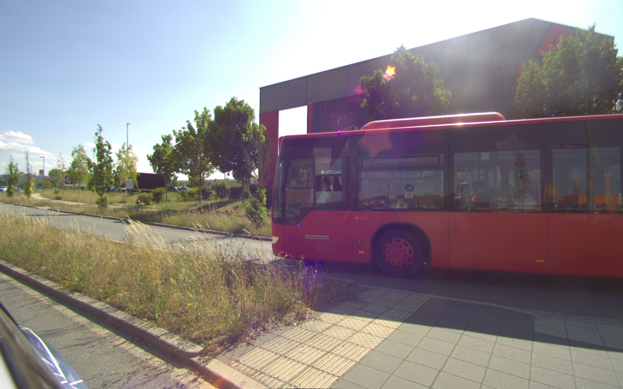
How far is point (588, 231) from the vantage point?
16.7 ft

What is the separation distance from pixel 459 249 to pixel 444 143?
1.92 metres

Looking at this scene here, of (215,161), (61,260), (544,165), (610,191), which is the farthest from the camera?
(215,161)

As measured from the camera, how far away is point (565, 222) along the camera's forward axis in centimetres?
519

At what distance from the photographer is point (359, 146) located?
615 centimetres

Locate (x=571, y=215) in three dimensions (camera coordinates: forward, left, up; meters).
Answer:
(5.14, -4.21, -0.33)

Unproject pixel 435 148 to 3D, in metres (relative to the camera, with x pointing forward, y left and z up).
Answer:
(5.76, -2.30, 0.77)

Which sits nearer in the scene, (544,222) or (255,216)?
(544,222)

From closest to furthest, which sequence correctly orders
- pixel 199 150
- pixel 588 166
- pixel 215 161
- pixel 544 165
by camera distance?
pixel 544 165, pixel 588 166, pixel 215 161, pixel 199 150

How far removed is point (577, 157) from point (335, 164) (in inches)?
213

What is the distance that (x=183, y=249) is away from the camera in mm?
9428

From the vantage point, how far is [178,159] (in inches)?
1093

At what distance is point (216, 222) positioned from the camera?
14799mm

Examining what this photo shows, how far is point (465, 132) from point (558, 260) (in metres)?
2.48

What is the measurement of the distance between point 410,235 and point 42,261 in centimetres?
662

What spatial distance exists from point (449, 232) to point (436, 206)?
92 cm

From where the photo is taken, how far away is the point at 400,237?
5.91 m

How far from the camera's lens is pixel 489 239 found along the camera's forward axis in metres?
5.46

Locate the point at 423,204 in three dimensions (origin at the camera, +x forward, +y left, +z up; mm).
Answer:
(5925, -2142, -188)

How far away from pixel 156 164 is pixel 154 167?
557 millimetres

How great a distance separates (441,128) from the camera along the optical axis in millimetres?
5784

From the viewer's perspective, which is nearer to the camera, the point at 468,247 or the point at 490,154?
the point at 468,247

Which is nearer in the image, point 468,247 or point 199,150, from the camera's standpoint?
point 468,247
